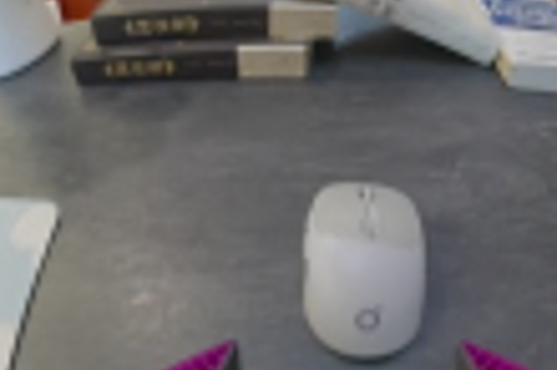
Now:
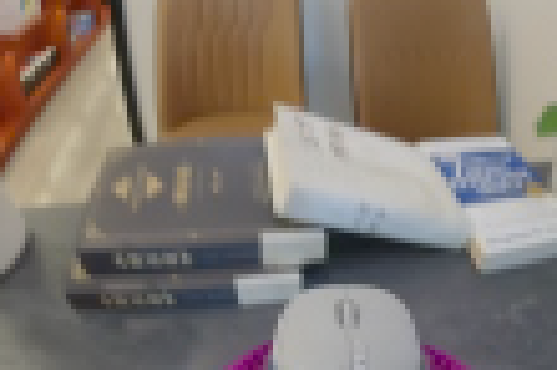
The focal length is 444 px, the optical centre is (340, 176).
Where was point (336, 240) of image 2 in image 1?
[357, 45]
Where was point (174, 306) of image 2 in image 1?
[173, 75]
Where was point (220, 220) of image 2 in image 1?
out of view
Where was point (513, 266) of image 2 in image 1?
[547, 91]
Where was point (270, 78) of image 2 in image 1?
out of view
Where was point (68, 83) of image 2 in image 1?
out of view
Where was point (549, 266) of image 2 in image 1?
out of view
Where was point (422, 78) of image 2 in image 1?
out of view
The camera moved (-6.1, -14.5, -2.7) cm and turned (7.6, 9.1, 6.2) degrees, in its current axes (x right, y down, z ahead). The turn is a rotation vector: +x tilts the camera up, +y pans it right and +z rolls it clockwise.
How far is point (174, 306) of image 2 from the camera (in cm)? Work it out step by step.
In image 1: (173, 75)
Lens distortion: too large to triangulate
Estimated depth ~ 38.7 cm
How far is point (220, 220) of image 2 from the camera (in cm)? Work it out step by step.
In image 1: out of view, so can't triangulate
Estimated depth ~ 40.1 cm
